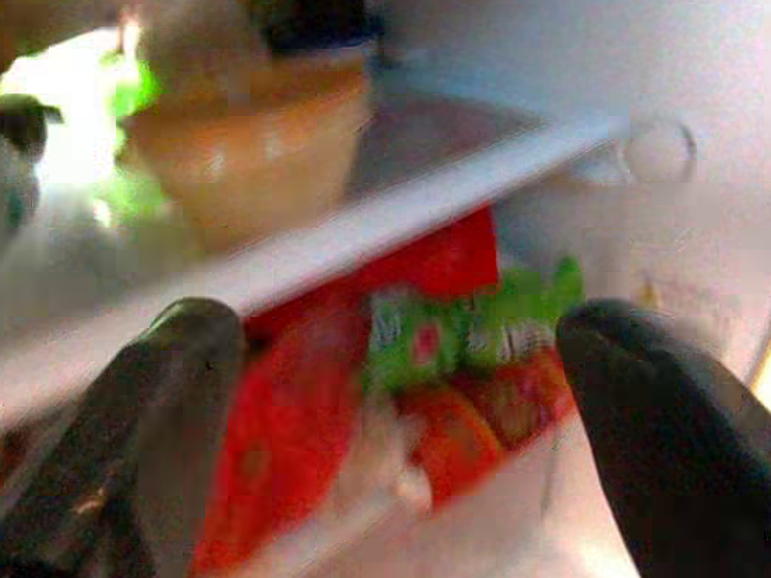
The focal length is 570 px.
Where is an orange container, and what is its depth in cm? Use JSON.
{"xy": [254, 154], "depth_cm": 23.8}
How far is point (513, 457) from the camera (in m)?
0.403
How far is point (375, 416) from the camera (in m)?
0.358
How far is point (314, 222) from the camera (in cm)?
28.4
